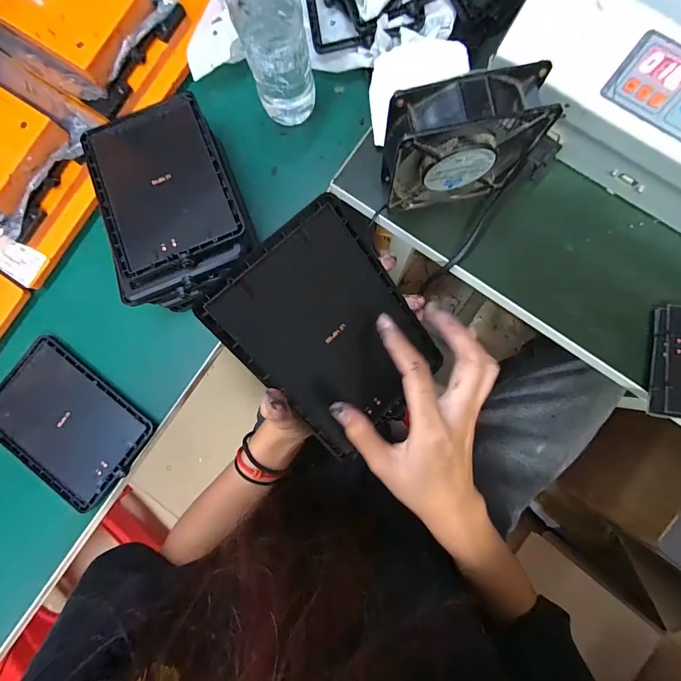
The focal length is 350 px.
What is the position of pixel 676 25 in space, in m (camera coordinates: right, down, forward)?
(0.237, -0.222, 0.244)

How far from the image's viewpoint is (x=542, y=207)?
360 mm

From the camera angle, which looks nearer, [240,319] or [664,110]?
[240,319]

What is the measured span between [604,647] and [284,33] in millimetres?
844

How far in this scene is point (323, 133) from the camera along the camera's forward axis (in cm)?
39.2

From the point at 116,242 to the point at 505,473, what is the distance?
1.667 feet

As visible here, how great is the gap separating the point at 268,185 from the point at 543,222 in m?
0.298

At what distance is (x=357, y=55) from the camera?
1.233 ft

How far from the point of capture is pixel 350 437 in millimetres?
237

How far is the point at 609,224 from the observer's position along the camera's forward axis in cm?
35.5

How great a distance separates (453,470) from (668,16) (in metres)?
0.352

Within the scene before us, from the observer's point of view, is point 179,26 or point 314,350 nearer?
point 314,350

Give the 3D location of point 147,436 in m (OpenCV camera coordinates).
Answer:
(-0.206, 0.103, 0.369)

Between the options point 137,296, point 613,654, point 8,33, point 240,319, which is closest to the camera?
point 240,319

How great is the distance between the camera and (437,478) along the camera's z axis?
23.4cm

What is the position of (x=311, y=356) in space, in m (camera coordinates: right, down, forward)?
(-0.021, 0.012, 0.251)

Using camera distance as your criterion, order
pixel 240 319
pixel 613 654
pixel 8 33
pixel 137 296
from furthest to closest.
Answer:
pixel 613 654, pixel 8 33, pixel 137 296, pixel 240 319

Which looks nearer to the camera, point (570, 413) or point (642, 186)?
point (642, 186)

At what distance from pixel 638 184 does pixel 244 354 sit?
1.292 feet

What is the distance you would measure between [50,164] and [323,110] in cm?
28.9

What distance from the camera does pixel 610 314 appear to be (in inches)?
13.84

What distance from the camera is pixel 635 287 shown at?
350 mm

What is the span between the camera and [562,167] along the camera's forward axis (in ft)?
1.166
